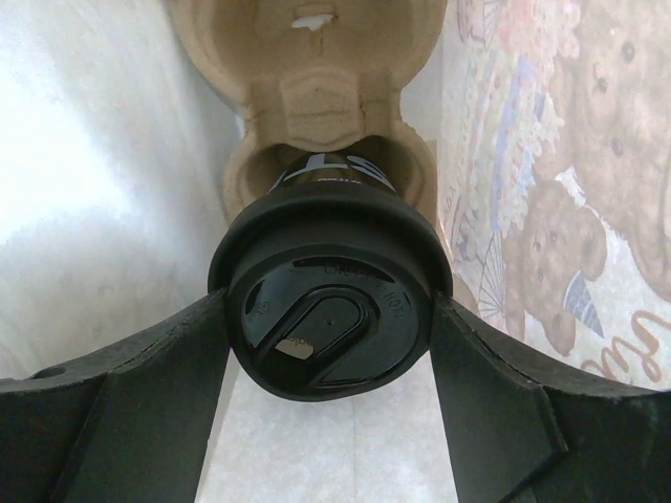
Depth of the spot at pixel [141, 369] from the viewer?
About 3.3 inches.
Tell me the distance from the camera to the spot at pixel [148, 346].
About 3.7 inches.
How far from the camera would you say the spot at pixel [472, 343] is?
About 3.8 inches.
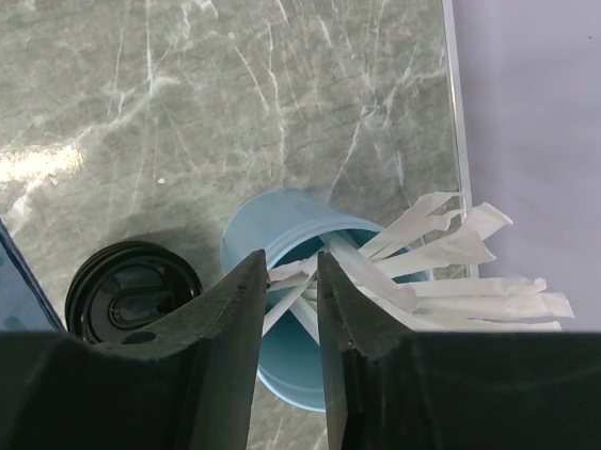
Depth of the spot at pixel [136, 163] from the viewer?
About 12.8 inches.
Tell me the distance from the camera to the spot at pixel [72, 117].
About 12.1 inches.
How far from the camera would you say the spot at pixel [579, 214] is?
About 13.0 inches.
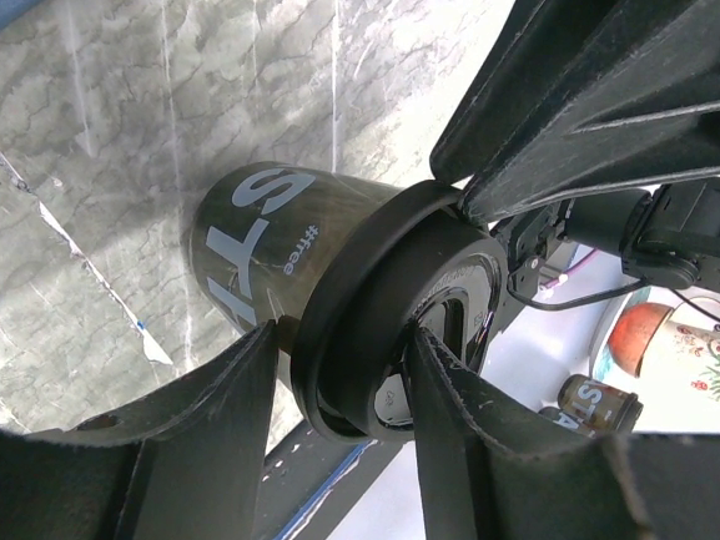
Depth of the spot at pixel [90, 16] from the viewer?
About 5.7 inches.
Tell me the distance from the camera to the spot at pixel [544, 237].
About 17.2 inches.
How far from the camera would you say the spot at pixel [419, 312] is?
About 5.1 inches.
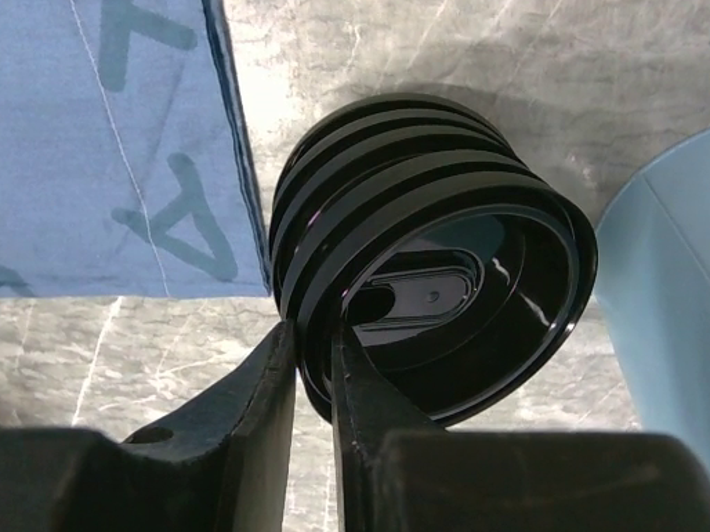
Depth of the spot at pixel [482, 281] from the viewer?
About 6.8 inches.
Tell me the distance from the camera to the spot at pixel [11, 405].
About 13.2 inches.
How far from the camera would you say the spot at pixel [520, 109] is?
About 7.4 inches.
